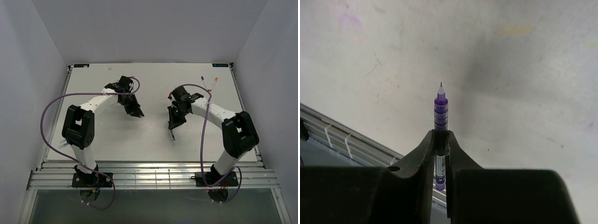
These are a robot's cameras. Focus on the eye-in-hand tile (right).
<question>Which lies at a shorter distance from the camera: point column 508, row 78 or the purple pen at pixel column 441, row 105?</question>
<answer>The purple pen at pixel column 441, row 105 is closer to the camera.</answer>
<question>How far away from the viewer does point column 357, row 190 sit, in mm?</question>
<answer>33 mm or so.</answer>
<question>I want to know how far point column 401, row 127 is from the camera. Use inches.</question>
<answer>I'd estimate 10.1 in.</answer>
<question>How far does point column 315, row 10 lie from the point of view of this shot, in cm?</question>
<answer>Close to 18.8 cm.</answer>
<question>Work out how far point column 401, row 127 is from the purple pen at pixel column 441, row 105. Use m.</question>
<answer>roughly 0.150 m</answer>
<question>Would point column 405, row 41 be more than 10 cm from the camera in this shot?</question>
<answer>Yes.</answer>
